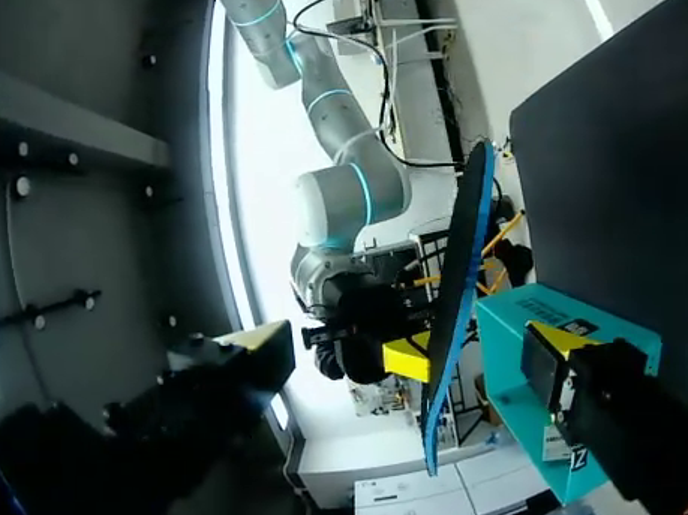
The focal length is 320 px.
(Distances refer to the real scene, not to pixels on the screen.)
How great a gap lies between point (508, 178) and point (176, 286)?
3342mm

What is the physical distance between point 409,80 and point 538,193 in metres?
2.919

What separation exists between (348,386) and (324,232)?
344.5 centimetres

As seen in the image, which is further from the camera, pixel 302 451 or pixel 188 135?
pixel 302 451

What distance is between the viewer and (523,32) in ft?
4.175

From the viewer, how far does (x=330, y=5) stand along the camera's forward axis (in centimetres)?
279.7

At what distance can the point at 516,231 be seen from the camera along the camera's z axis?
2.160 metres

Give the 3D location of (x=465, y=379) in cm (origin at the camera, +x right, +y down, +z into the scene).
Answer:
(130.3, 144.0, 322.7)

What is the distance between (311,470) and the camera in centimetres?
305.0

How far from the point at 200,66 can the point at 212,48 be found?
0.241 metres

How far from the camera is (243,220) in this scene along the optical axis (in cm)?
318.7

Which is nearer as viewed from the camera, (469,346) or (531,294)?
(531,294)

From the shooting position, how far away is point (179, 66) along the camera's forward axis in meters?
2.764

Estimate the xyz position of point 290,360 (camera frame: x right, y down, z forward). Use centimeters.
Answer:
(-2.2, 4.0, 11.9)

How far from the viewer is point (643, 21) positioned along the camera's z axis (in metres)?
0.150

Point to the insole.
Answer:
[457,283]

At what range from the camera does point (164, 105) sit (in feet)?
9.228

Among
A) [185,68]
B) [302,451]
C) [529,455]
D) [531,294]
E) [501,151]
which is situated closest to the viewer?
[529,455]
